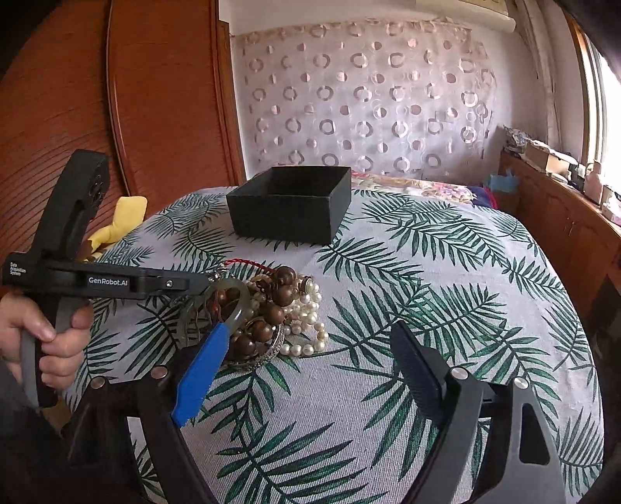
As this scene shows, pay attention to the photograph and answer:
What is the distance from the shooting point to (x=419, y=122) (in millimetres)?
1599

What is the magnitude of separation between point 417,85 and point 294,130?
3.912ft

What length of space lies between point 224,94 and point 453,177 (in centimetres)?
189.6

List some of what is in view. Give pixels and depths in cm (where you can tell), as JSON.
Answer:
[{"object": "bed cover", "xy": [446, 271], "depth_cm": 20.9}, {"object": "yellow plush toy", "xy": [117, 225], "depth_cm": 50.9}, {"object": "pale green bangle", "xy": [240, 308]}, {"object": "wooden headboard", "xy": [78, 97]}]

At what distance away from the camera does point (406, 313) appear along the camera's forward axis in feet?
0.58

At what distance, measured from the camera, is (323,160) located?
2.08 metres

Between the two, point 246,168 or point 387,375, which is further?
point 246,168

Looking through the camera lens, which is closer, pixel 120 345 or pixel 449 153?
pixel 120 345

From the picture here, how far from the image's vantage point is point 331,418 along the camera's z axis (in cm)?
11.7

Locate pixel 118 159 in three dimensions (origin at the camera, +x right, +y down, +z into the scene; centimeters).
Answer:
(-74.4, -39.9, 64.2)

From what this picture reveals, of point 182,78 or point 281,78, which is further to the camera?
point 281,78

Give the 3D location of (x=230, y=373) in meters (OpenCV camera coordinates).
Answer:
(-0.054, 0.077, 0.145)

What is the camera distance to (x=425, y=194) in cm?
111.8

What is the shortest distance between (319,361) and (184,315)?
121 millimetres

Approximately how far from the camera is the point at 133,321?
0.18 metres

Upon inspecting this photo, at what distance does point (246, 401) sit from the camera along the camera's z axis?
0.13m

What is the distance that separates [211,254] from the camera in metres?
0.27

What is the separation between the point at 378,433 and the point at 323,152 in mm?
2221
